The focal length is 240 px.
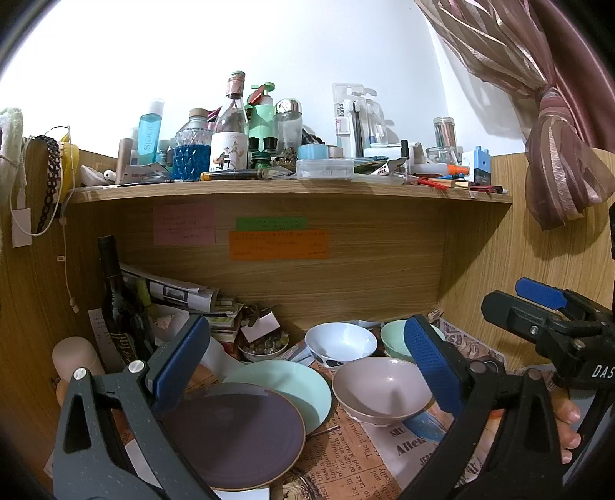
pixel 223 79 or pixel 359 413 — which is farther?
pixel 223 79

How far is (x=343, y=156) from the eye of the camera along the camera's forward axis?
410mm

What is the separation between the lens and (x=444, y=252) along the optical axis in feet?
1.78

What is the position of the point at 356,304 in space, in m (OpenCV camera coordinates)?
(0.116, 0.132, 0.539)

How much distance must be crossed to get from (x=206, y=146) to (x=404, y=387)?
1.573 feet

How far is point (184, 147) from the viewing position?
0.27 metres

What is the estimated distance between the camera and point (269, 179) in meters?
0.25

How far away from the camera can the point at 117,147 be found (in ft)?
1.27

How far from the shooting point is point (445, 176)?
32.9cm

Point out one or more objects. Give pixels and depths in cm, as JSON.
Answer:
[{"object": "dark purple plate", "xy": [235, 439], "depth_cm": 23.0}, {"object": "pale green plate", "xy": [292, 389], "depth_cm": 35.7}]

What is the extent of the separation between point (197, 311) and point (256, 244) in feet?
0.60

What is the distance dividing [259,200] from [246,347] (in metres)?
0.29

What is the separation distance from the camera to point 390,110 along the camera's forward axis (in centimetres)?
48.1

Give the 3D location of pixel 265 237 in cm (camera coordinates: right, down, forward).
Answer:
(-8.5, -2.1, 47.9)

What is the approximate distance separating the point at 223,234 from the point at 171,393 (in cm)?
42.8

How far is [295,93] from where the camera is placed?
1.449 ft

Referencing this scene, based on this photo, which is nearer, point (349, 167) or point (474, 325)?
point (349, 167)

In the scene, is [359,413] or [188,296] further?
[188,296]
